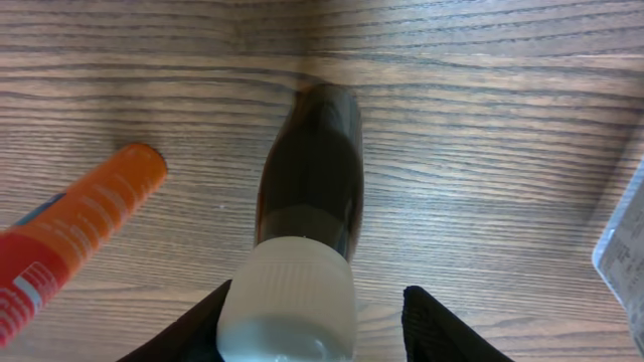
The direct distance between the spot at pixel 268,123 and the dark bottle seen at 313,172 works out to 7.5 cm.
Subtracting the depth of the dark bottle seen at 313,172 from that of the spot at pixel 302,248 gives -2.1 cm.
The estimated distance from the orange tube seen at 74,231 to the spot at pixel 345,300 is 11.2 cm.
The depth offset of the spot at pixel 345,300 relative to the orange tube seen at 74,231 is -5.3 cm.
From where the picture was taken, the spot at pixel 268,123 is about 15.9 cm away.
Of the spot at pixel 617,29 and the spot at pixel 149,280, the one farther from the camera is the spot at pixel 149,280.
